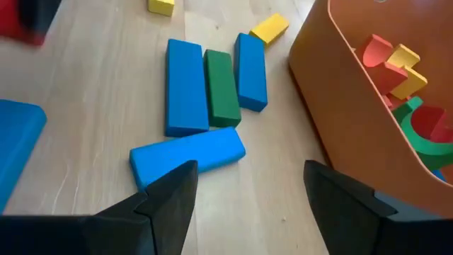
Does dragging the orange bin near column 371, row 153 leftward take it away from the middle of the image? No.
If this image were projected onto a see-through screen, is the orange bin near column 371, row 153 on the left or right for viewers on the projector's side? Right.
